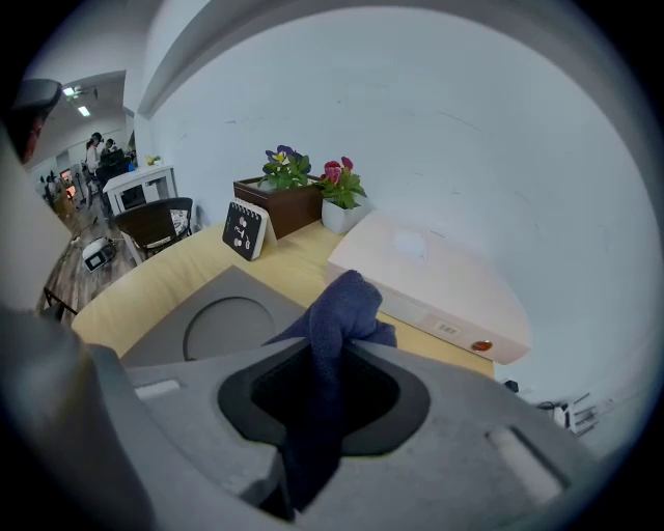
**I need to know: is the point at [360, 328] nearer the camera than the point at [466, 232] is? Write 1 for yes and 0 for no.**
1

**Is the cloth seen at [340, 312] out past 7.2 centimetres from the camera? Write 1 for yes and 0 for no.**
1

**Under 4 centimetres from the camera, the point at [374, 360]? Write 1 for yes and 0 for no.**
0

